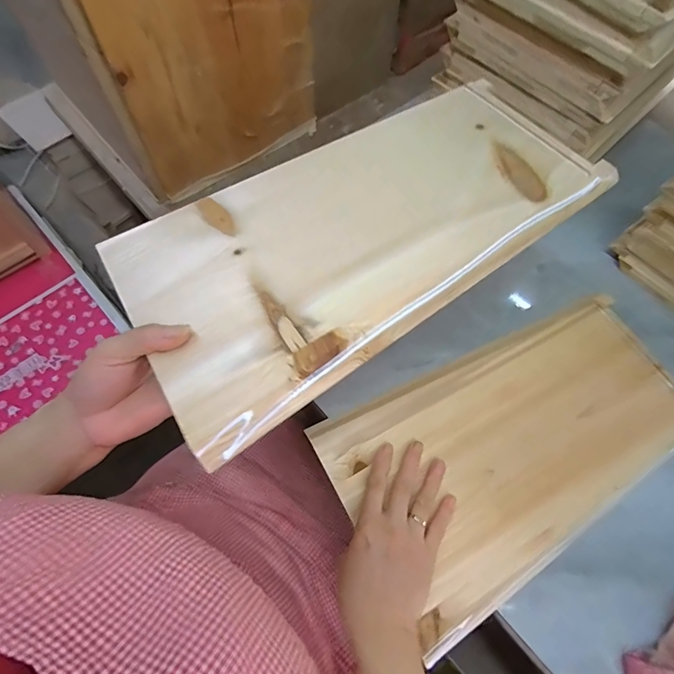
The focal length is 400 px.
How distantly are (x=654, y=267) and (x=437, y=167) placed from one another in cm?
36.5

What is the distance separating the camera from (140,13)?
41.4cm

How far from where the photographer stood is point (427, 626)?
14.99 inches

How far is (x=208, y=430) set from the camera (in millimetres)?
289

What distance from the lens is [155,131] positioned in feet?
1.706

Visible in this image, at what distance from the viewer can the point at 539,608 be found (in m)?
0.400

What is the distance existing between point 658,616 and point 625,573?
4.2 centimetres

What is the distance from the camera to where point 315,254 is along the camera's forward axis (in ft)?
1.156

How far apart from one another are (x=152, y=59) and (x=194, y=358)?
371 mm

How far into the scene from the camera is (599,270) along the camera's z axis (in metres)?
0.579

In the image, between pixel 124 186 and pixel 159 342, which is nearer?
pixel 159 342

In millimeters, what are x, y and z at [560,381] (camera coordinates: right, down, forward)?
(276, 55, 494)

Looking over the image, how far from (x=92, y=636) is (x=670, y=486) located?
564 mm

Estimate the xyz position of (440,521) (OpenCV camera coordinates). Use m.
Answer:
(0.106, 0.189, 0.410)

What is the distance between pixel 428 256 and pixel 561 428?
28.3 centimetres

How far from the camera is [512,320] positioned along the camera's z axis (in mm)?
526

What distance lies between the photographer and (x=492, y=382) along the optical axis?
489 millimetres

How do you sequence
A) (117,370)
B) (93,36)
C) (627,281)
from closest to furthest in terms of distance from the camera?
(117,370) < (93,36) < (627,281)

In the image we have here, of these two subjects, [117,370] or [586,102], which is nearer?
[117,370]

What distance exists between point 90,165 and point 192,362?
33.66 inches

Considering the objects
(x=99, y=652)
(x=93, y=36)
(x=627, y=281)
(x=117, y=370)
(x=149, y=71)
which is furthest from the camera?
(x=627, y=281)

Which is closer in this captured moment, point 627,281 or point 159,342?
point 159,342

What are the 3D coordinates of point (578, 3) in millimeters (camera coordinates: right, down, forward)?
(252, -349, 419)
